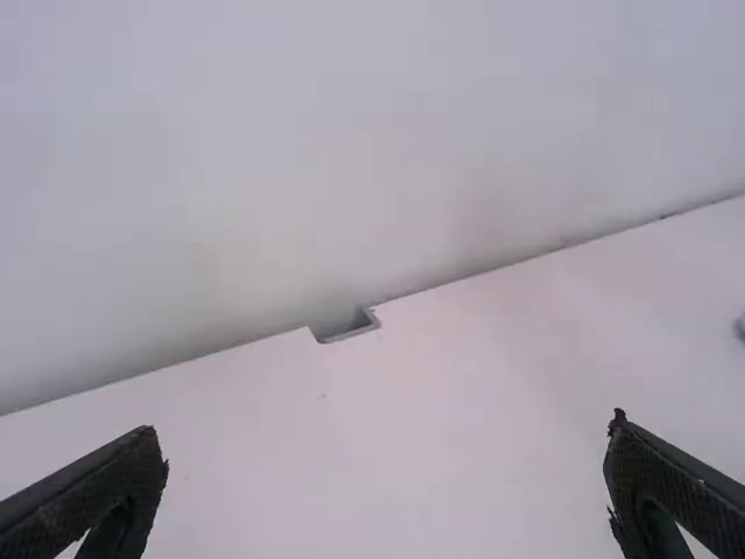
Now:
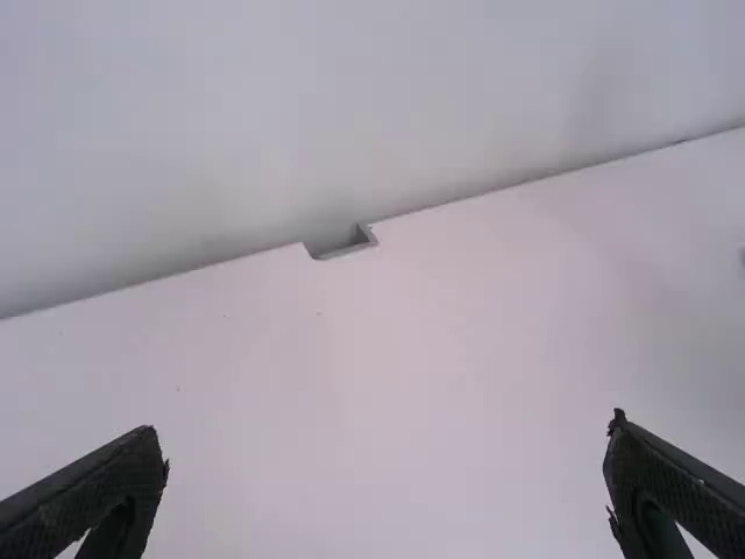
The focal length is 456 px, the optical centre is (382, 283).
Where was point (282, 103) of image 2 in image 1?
[288, 199]
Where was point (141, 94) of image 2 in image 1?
[159, 197]
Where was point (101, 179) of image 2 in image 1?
[117, 274]
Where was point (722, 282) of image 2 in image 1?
[721, 356]
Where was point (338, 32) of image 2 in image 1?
[340, 136]
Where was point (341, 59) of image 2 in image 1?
[343, 159]
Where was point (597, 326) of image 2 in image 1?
[600, 406]
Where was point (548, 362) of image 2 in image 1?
[554, 446]
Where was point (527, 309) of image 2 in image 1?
[530, 389]
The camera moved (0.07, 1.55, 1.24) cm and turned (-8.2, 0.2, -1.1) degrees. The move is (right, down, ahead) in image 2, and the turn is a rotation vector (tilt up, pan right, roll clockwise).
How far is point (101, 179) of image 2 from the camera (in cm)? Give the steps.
In image 1: (117, 274)
Lens distortion: small
Corrected for the turn = (117, 274) rotated by (8.2, -0.2, 1.1) degrees = (112, 203)
Disparity in y = 203 - 179 = 24 px
Pixels from centre = 203 - 283 = -80 px
Depth = (focal length · move down - pixels from centre · move ahead) / disparity = (456 · 1.55 - (-80) · 1.24) / 24 = (706.8 - (-99.2)) / 24 = 806 / 24 = 33.6 cm
